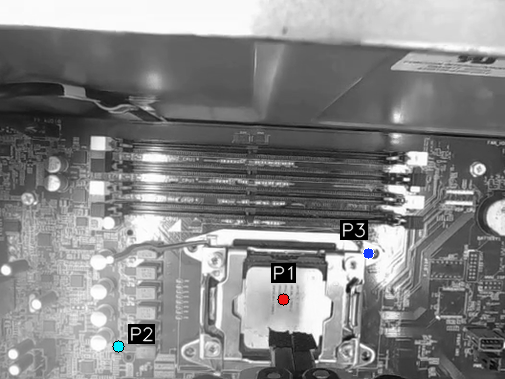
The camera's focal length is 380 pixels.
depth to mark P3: 20 centimetres
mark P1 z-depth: 19 centimetres
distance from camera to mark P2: 20 centimetres
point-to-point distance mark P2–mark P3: 14 centimetres
